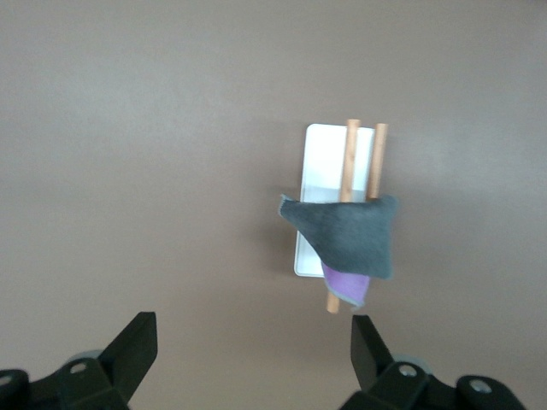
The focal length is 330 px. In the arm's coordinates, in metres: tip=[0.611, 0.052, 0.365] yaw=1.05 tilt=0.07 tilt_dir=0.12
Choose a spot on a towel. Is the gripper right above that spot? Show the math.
Towel: at (351, 235)
Spot straight below the gripper: (260, 215)
Error right in the image: about 0.109 m
Error up in the image: about -0.005 m
Image right, in the arm's axes = (cos(yaw), sin(yaw)) = (cos(1.05), sin(1.05)) = (0.498, 0.867)
Image up, in the arm's axes = (-sin(yaw), cos(yaw)) = (-0.867, 0.498)
Move = error right * image right + error up * image up = 0.109 * (0.498, 0.867) + (-0.005) * (-0.867, 0.498) = (0.059, 0.092) m
Goal = tip + move = (0.611, 0.052) + (0.059, 0.092) = (0.670, 0.144) m
Length of the move = sqrt(0.059^2 + 0.092^2) = 0.109 m
Lined up (within 0.02 m)? 0.109 >= 0.02, so no
